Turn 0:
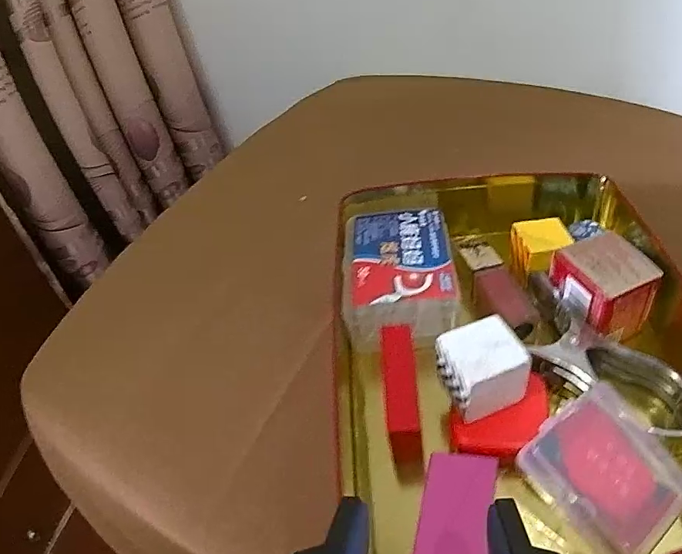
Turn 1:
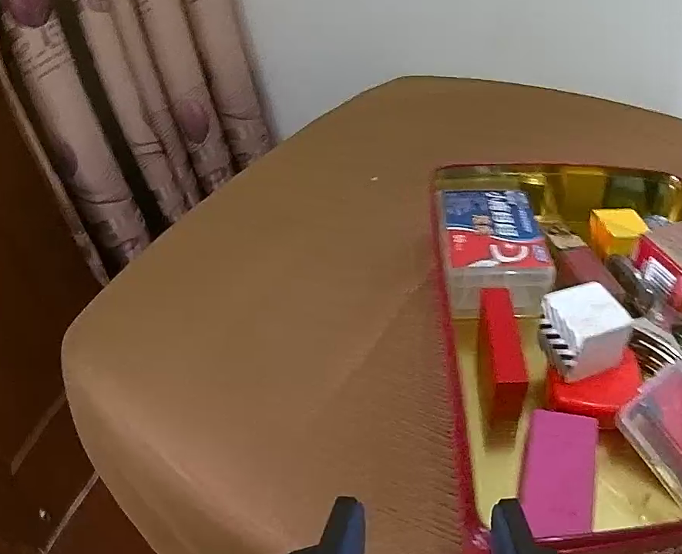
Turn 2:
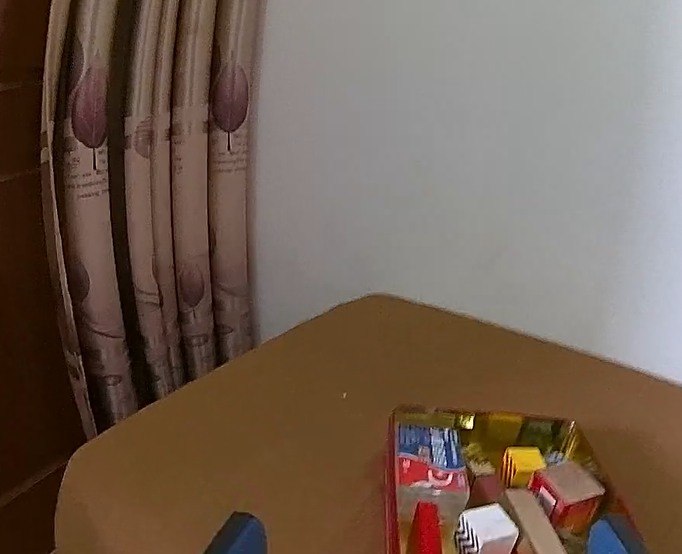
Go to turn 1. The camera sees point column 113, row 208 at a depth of 76.0 centimetres.
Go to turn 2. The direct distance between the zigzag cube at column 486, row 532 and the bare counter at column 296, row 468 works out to 19.7 centimetres.
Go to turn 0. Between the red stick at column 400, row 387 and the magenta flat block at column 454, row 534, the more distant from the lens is the red stick.
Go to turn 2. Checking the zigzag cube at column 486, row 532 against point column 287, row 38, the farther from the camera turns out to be point column 287, row 38.
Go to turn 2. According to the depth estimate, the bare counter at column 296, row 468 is 41.3 centimetres from the camera.
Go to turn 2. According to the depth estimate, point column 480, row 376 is 58.6 centimetres from the camera.
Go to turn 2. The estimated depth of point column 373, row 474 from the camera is 40.7 centimetres.
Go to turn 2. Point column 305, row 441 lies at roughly 45.2 centimetres from the camera.
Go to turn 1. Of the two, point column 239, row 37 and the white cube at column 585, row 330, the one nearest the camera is the white cube at column 585, row 330.
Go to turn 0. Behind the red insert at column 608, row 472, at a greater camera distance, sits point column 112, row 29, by 54.1 centimetres.
